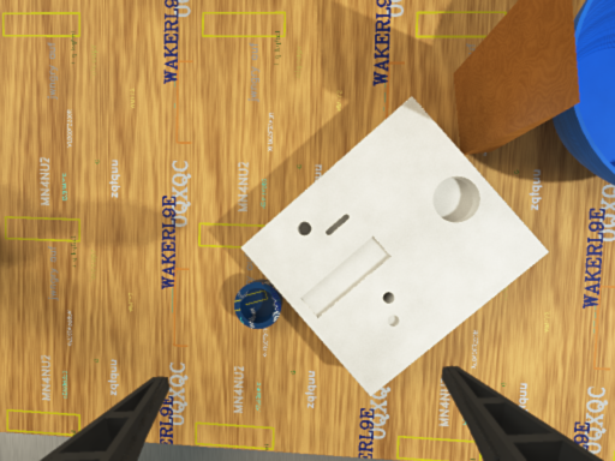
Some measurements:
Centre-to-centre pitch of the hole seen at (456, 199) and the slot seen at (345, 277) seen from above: 0.096 metres
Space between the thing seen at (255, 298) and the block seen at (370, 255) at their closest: 0.008 metres
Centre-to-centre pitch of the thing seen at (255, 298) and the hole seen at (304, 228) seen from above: 0.075 metres
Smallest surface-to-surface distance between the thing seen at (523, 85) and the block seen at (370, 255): 0.014 metres
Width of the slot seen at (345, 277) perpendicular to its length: 0.020 metres
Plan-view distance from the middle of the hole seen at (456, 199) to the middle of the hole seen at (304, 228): 0.109 metres
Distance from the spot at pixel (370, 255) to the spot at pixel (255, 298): 0.107 metres
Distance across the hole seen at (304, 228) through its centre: 0.010 metres
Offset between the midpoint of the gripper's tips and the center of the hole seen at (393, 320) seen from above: 0.058 metres
